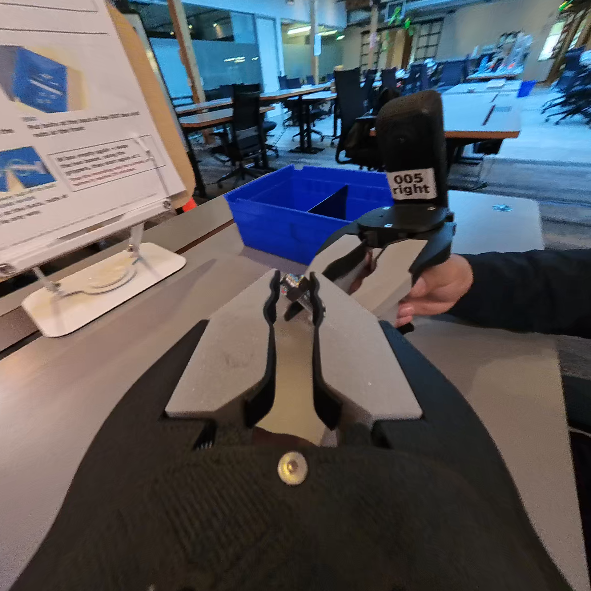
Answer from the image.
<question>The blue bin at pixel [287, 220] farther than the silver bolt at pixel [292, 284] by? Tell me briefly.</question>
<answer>By about 24.3 centimetres.</answer>
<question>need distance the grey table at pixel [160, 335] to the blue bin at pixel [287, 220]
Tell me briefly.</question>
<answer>That's roughly 24.7 centimetres.</answer>
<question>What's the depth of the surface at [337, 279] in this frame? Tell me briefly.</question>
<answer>The surface at [337, 279] sits about 20.4 centimetres away.</answer>
